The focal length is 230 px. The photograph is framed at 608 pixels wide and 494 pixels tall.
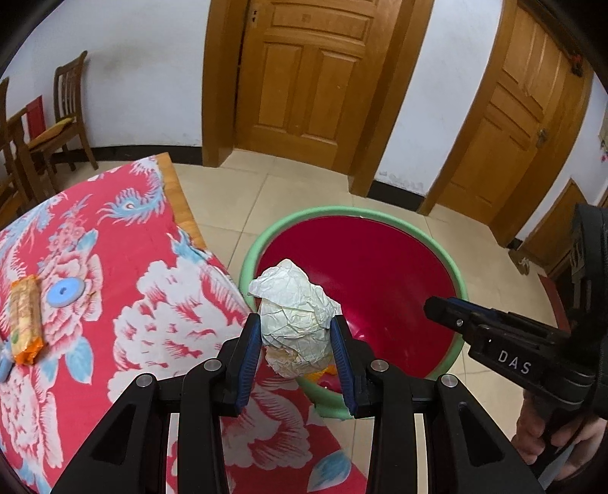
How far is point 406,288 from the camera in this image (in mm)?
321

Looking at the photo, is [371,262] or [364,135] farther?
[364,135]

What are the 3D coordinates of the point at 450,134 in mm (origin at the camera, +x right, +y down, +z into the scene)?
(777, -644, 893)

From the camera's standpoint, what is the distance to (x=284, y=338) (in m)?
0.11

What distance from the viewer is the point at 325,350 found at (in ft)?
0.39

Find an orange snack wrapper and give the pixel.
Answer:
(25, 315)

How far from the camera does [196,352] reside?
0.451 feet

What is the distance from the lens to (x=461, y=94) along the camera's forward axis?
2.318ft

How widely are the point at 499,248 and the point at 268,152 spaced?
1835 mm

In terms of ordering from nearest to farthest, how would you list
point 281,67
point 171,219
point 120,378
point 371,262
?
1. point 120,378
2. point 171,219
3. point 371,262
4. point 281,67

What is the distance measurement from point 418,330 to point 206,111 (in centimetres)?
127.7

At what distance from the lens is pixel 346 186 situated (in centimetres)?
132.3

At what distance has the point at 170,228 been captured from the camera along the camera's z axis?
0.20 m

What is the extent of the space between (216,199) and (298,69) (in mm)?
846

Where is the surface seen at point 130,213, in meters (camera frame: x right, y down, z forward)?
(-0.183, -0.051, 0.205)

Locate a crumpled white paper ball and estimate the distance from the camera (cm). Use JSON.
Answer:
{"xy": [293, 300], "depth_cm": 11.2}

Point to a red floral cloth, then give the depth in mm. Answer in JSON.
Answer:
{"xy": [133, 228], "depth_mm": 193}

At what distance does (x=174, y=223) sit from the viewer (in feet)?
0.66

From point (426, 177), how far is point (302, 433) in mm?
1356

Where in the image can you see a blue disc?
[65, 291]

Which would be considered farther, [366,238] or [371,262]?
[371,262]
